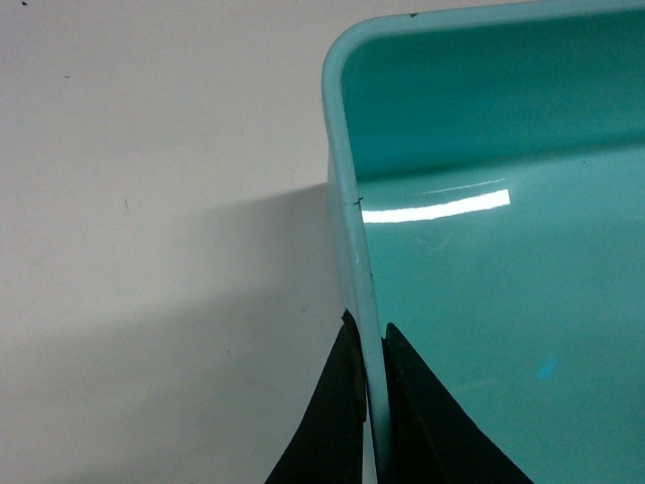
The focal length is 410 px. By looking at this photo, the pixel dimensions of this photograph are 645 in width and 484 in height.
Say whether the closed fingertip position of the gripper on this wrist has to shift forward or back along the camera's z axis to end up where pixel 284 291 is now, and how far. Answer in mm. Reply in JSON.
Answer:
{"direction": "forward", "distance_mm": 79}

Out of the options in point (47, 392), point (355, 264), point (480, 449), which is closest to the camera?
point (480, 449)

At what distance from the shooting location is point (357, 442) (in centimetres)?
6.6

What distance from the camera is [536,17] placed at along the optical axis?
0.083 meters

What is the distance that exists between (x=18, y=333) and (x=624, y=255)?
270 mm

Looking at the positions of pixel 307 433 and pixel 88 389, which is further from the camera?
pixel 88 389

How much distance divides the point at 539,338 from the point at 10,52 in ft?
0.886

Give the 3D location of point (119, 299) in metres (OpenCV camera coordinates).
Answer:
(-0.091, 0.020, 0.173)

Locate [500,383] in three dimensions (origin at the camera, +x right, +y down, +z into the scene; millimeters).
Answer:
(74, 57, 176)

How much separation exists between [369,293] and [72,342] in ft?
0.479

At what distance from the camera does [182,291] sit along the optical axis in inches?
6.95

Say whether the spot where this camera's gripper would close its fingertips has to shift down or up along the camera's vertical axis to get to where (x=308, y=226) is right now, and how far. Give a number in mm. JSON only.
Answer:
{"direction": "up", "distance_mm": 35}

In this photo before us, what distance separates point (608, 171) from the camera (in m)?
0.190

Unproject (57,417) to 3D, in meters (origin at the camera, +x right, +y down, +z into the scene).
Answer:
(-0.111, 0.067, 0.164)

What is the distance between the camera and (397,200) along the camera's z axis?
0.585 ft

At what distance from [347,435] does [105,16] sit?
21.7 centimetres

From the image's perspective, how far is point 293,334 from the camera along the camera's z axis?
17.7cm

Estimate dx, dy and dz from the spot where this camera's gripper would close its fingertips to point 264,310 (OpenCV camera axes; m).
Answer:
(-0.038, 0.002, 0.078)

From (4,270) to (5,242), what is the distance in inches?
0.48

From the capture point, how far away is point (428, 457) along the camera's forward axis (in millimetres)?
68

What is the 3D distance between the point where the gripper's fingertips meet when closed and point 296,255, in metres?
0.088

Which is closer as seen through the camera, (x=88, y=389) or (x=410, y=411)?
(x=410, y=411)

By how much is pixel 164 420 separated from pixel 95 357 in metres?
0.040

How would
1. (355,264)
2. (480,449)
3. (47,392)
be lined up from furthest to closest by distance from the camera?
1. (47,392)
2. (355,264)
3. (480,449)

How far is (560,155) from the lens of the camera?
187mm

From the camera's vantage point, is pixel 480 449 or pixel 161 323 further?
pixel 161 323

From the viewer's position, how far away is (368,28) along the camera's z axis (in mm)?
78
